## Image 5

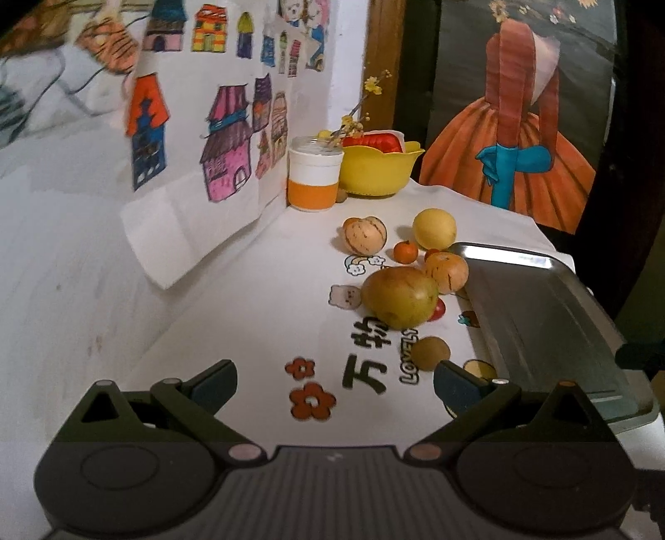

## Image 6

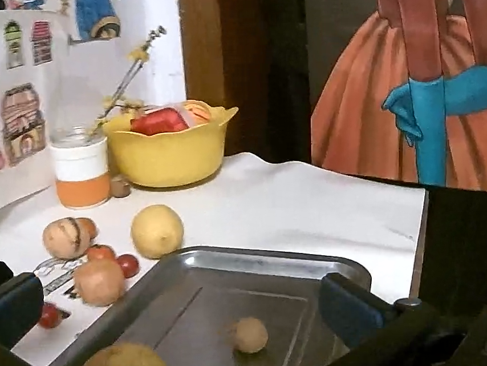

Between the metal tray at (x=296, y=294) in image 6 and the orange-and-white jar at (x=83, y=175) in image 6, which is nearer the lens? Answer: The metal tray
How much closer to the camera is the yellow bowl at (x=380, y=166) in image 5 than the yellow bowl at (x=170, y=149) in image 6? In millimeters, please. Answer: 109 mm
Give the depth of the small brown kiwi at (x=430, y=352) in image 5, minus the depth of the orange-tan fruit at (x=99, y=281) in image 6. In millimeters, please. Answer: -137 mm
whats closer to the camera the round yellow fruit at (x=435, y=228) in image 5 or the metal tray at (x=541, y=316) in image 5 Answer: The metal tray
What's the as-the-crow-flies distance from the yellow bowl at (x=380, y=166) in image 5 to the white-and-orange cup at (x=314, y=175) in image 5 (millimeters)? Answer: 120 mm
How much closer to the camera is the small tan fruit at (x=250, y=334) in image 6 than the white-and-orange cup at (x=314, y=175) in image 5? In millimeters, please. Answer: 136 mm
